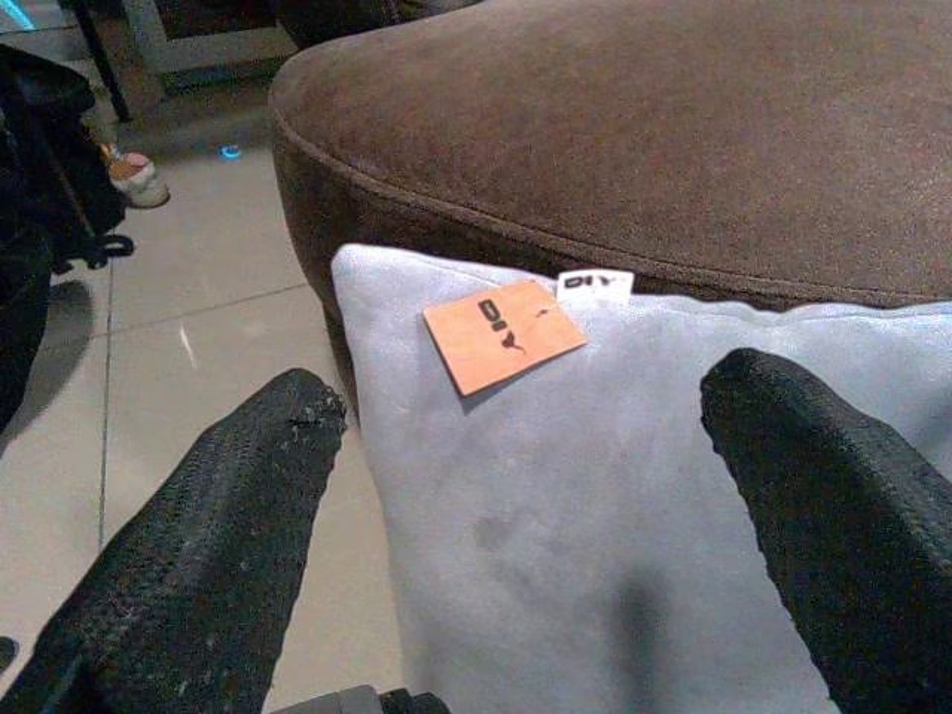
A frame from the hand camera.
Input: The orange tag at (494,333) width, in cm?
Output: 5.1 cm wide.
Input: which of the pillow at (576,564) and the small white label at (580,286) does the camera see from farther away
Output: Farther: the small white label
